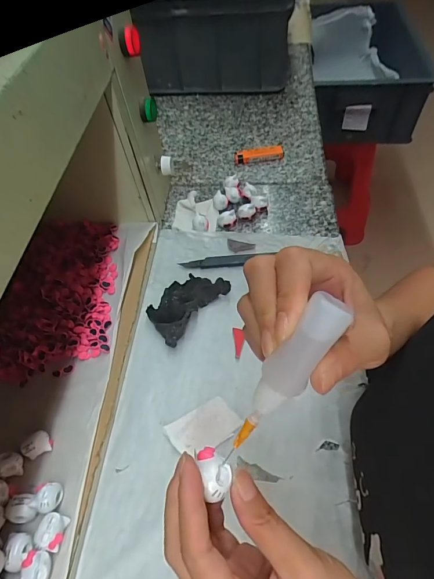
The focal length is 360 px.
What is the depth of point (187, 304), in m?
0.42
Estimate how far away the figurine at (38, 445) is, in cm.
34.0
